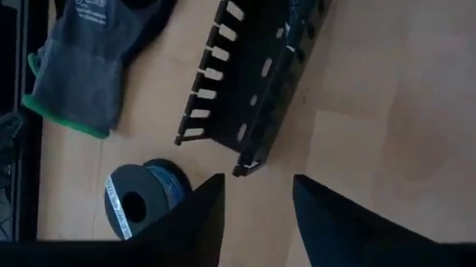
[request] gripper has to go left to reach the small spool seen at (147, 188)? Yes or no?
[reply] yes
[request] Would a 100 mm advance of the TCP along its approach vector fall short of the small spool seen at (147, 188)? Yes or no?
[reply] no
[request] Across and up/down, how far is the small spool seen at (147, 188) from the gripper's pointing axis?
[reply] left: 80 mm and down: 50 mm
